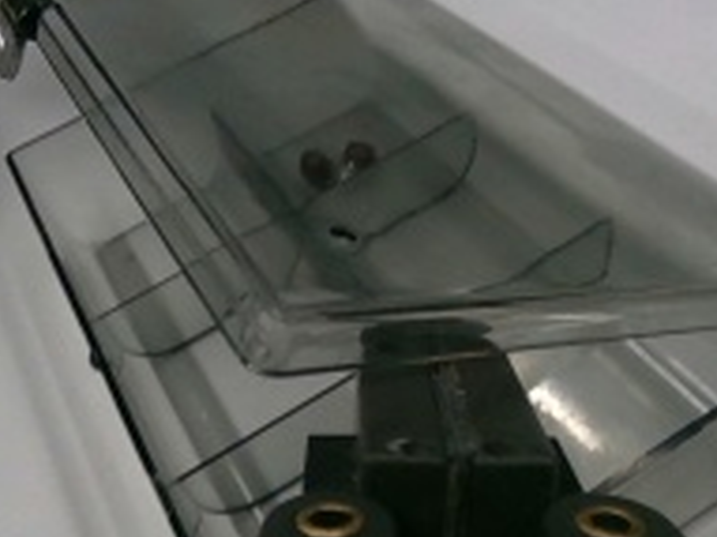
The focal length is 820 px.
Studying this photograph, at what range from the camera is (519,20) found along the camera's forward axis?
0.312m

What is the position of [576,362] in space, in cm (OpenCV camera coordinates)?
(5.4, 2.4, 20.5)

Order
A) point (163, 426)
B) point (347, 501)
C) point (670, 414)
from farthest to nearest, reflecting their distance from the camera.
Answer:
point (163, 426) > point (670, 414) > point (347, 501)

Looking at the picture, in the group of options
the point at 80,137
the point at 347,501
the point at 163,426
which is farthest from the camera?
the point at 80,137

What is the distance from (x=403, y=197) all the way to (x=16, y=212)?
0.150 m

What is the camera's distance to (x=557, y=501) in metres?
0.072

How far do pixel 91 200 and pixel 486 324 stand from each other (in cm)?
18.9

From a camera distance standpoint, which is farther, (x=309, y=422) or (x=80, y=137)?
(x=80, y=137)

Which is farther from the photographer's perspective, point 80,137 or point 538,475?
point 80,137

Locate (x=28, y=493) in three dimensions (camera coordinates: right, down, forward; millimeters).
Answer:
(-88, 60, 211)

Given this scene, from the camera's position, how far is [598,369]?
202 millimetres

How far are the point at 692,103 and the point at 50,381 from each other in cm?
21.5

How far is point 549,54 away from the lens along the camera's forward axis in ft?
0.965

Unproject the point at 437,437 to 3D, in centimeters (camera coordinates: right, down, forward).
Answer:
(0.7, 1.6, 7.7)

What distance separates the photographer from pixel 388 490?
74 mm

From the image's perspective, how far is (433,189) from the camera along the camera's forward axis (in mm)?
238

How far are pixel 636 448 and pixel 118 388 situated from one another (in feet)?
0.383

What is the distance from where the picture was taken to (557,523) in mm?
68

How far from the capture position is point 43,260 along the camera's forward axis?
0.900ft

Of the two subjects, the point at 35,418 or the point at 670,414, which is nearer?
the point at 670,414

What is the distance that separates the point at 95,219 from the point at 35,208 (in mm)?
43

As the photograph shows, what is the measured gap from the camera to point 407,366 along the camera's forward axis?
3.65 inches

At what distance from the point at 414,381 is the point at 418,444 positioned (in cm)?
1.4
